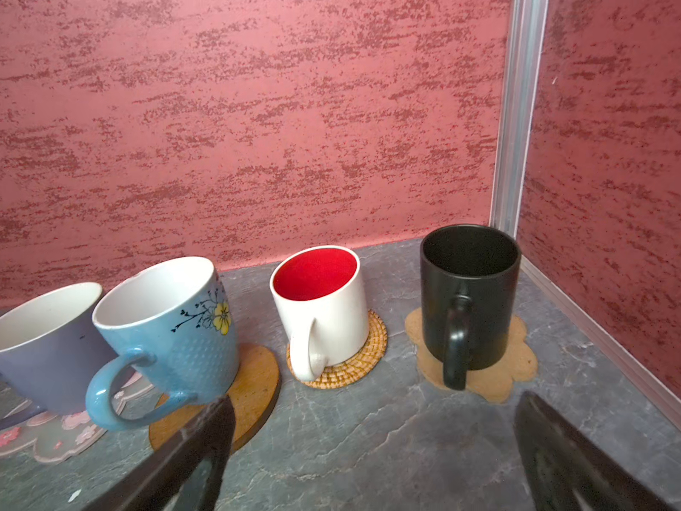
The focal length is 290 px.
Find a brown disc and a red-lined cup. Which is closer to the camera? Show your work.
Brown disc: at (253, 388), depth ≈ 26.4 cm
Red-lined cup: at (324, 309), depth ≈ 23.8 cm
Comparison: 23.8 < 26.4
Closer to the camera: red-lined cup
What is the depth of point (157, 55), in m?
0.35
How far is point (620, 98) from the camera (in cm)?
28.3
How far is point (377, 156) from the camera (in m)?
0.44
